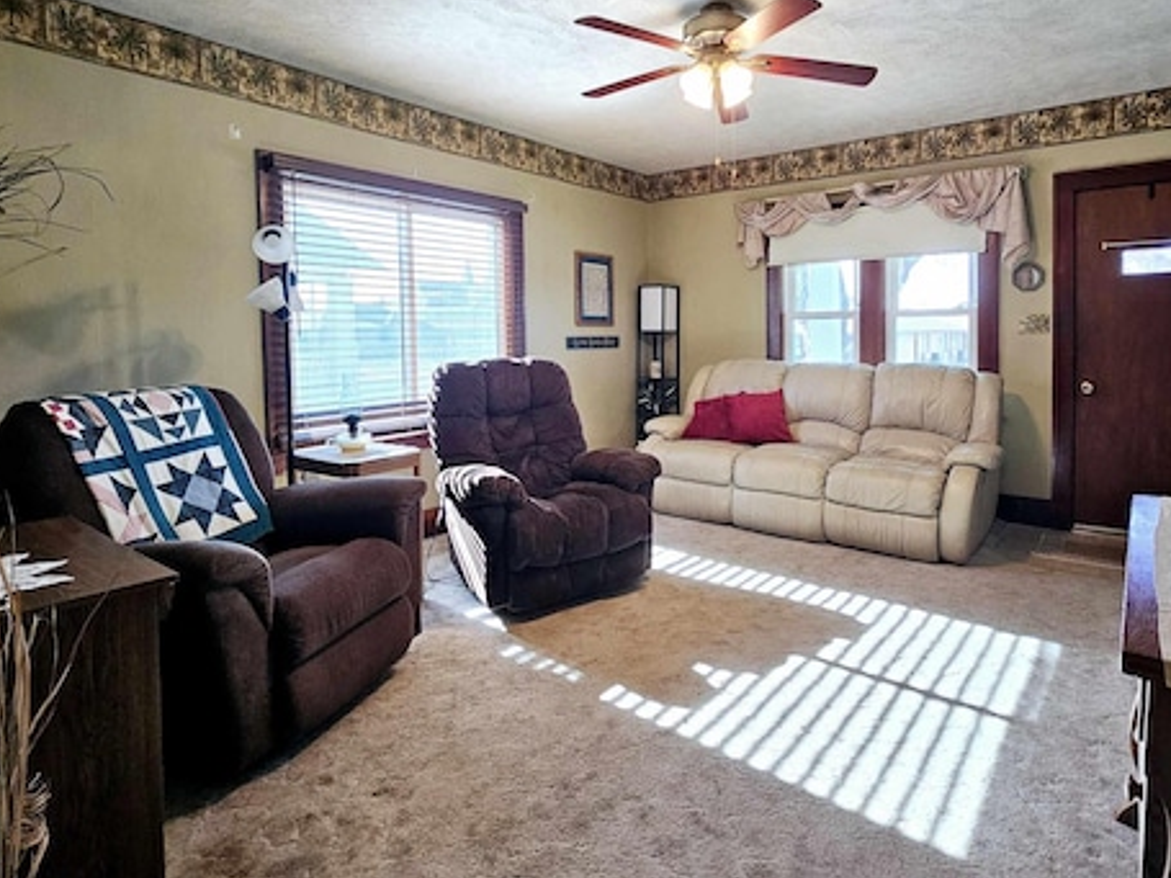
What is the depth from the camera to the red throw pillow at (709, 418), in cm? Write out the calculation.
Edge pixels: (680, 434), (731, 434)
Actual size parallel to the image plane: about 34.0 cm
Apparent size = 731 - 680 = 51 px
Focal length: about 680 px
Distance from the camera = focal length * actual size / apparent size = 680 * 34.0 / 51 = 453.3 cm
